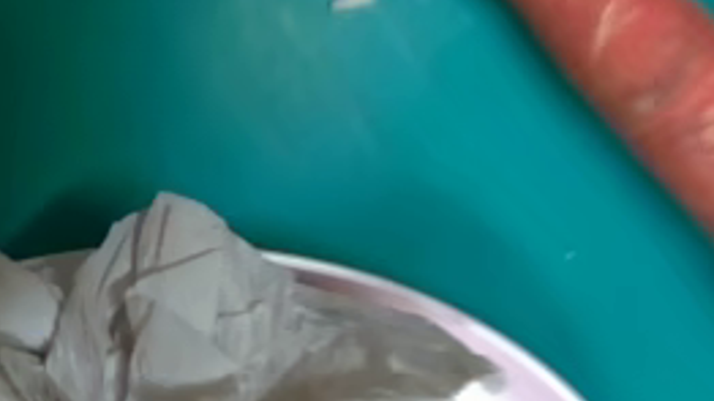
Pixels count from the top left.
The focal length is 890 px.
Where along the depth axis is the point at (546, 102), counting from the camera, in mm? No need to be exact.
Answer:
153
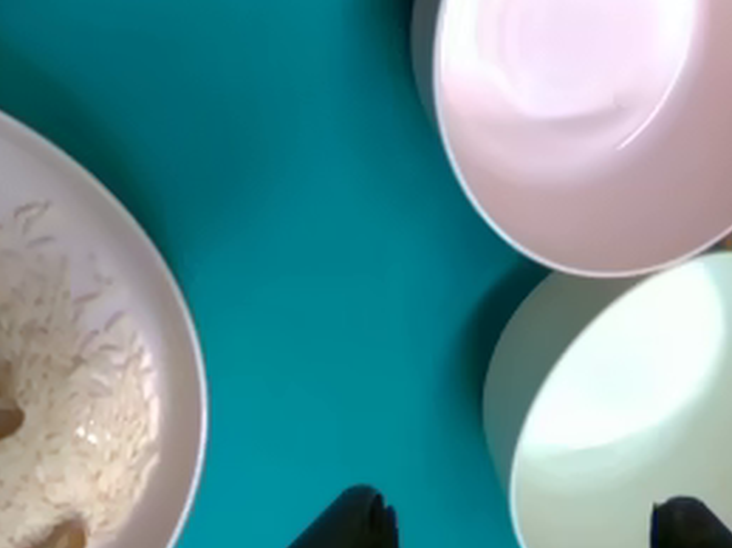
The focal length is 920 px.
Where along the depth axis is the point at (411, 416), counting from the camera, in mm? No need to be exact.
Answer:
295
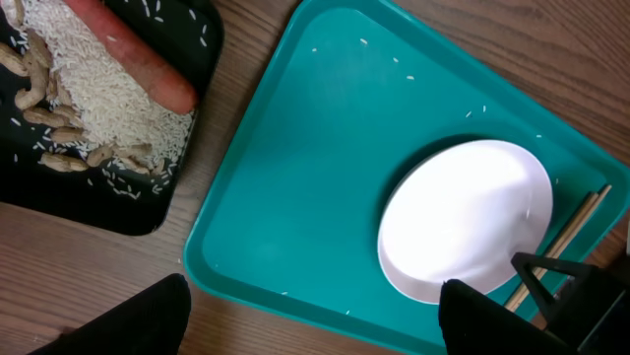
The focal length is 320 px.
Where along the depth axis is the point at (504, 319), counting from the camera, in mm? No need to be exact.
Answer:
68
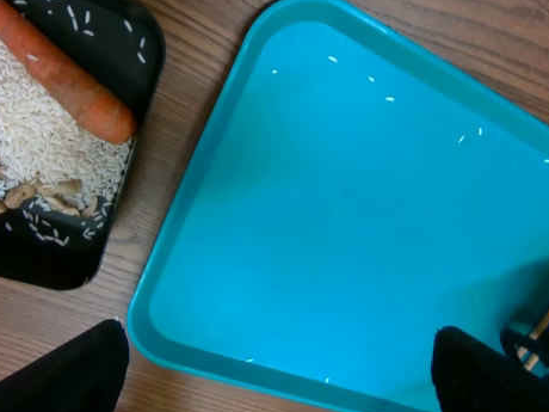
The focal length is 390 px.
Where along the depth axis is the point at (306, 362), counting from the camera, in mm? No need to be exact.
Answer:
358
